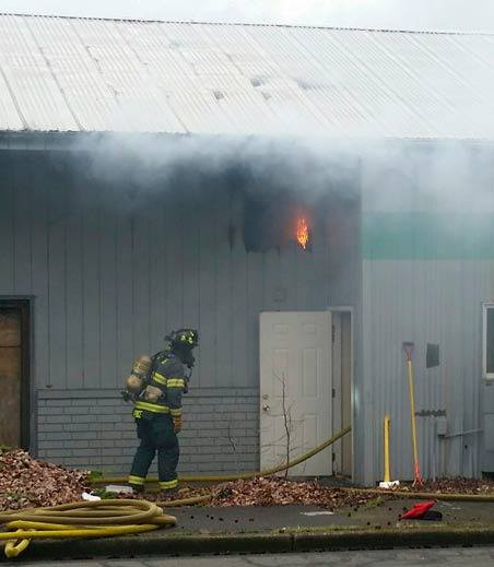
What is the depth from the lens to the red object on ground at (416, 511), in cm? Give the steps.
Edge pixels: (403, 520), (430, 500)
Physical size across the line of sight ≈ 29.7 cm
Apparent size = sqrt((430 - 403)^2 + (520 - 500)^2) = 34 px
Focal length ≈ 1290 px
Depth = focal length * physical size / apparent size = 1290 * 29.7 / 34 = 1126.9 cm
